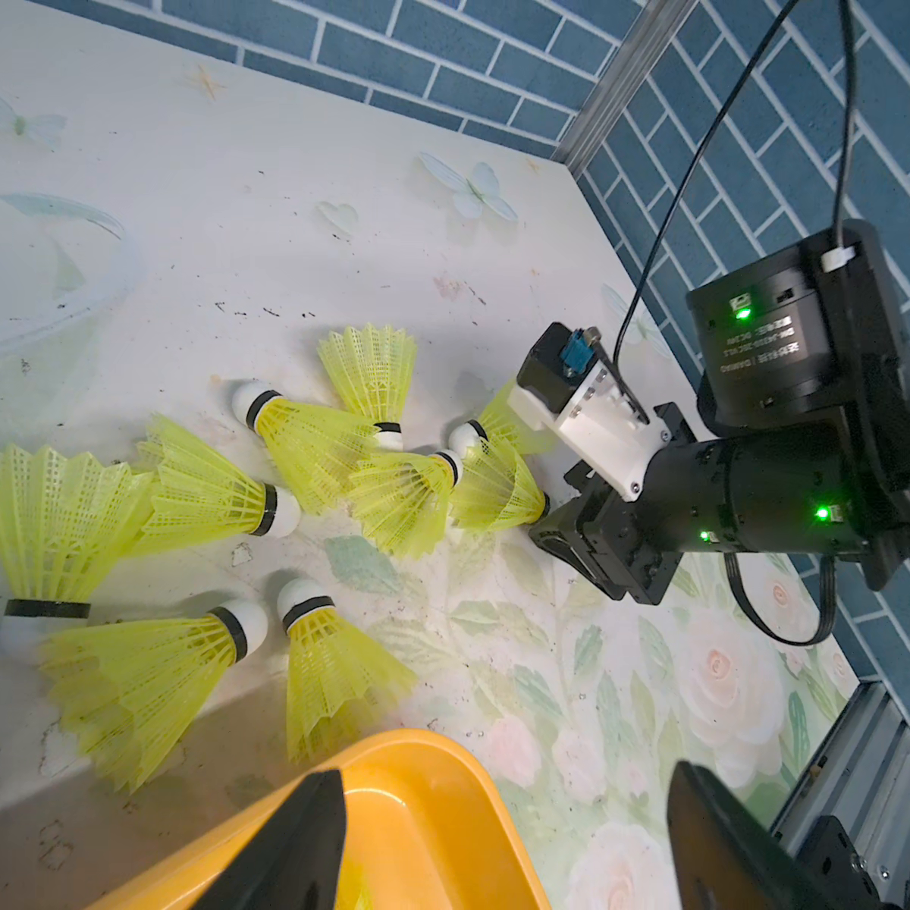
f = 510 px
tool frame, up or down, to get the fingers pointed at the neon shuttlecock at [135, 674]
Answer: down
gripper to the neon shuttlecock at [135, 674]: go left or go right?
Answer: left
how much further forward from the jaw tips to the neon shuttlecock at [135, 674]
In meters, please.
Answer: about 0.074 meters
